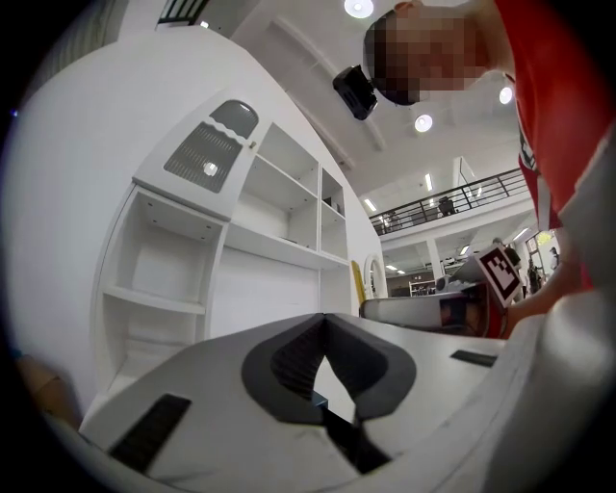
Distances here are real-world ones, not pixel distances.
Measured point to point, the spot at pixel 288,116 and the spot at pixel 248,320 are 182.6 cm apart.
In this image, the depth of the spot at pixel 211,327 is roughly 45.2 cm.
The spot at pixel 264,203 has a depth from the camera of 78.4 cm.
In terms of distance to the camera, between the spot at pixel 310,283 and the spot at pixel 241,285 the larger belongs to the spot at pixel 310,283.
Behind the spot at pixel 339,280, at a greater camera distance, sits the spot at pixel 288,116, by 39.9 cm.
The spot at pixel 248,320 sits 57.0 cm from the camera.
